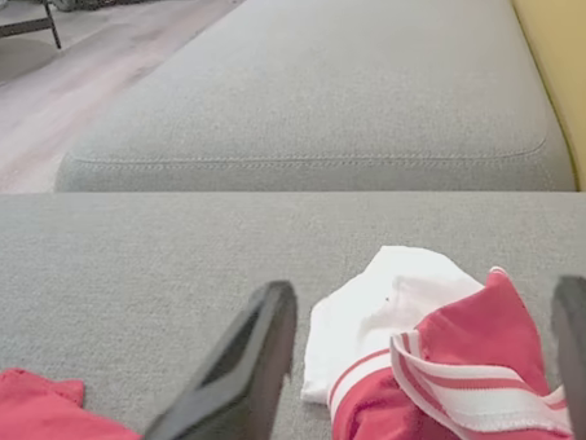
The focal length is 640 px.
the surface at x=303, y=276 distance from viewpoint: 14.7 inches
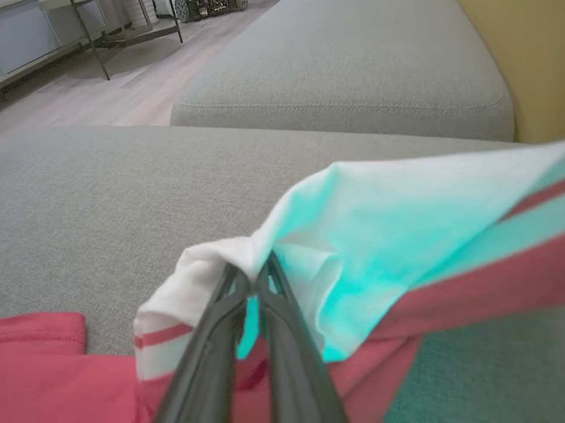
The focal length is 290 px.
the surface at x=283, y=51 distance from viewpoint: 21.6 inches
